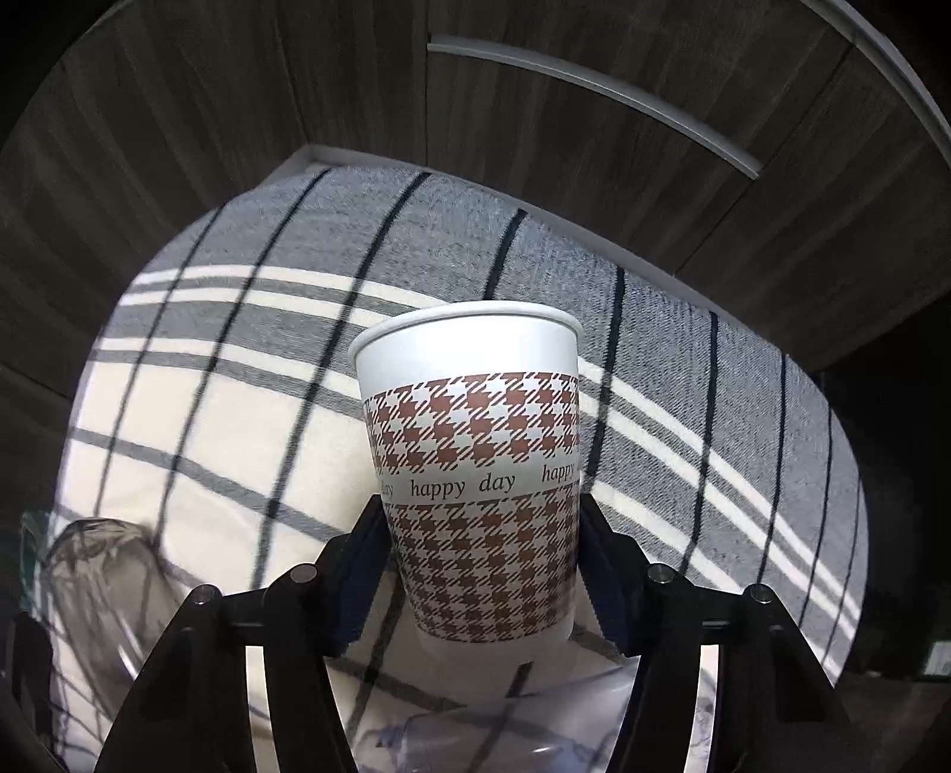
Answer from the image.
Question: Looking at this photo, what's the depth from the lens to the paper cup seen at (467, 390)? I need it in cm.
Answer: 8.3 cm

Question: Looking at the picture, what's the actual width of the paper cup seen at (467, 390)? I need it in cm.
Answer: 5.4 cm

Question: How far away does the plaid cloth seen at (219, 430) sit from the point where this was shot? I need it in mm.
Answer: 138 mm

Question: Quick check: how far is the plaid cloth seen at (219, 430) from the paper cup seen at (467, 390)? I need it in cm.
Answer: 13.1 cm

